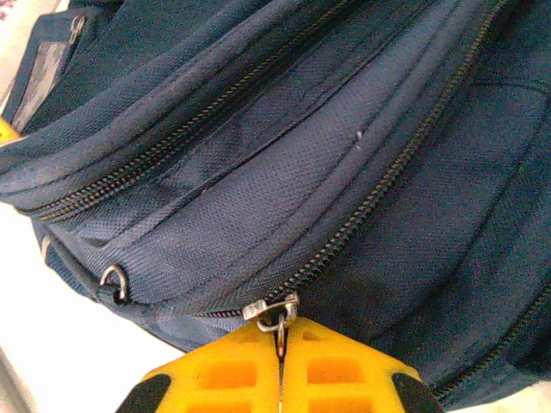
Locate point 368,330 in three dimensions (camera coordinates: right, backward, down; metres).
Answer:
(0.029, -0.106, 0.038)

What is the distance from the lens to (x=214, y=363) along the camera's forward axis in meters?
0.070

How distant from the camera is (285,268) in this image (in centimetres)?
8.6

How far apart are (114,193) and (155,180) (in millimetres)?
12

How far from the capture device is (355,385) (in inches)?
2.40

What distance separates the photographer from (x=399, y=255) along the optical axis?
109 millimetres

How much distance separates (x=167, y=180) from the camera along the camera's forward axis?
99 mm

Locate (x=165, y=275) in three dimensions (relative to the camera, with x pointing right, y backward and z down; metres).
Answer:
(-0.030, -0.092, 0.018)

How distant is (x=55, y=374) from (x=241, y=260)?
12.06 inches

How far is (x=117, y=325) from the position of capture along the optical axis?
27.4 cm

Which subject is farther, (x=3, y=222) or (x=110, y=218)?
(x=3, y=222)

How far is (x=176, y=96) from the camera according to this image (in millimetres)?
94

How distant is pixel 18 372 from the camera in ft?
1.043

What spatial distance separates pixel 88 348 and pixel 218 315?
0.839ft

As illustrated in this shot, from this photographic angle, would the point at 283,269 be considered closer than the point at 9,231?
Yes

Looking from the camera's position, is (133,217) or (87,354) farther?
(87,354)

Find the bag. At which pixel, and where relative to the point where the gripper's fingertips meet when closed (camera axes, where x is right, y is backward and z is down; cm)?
[344,129], offset (1.8, 0.4, -5.7)

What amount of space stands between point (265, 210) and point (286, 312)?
0.087 ft
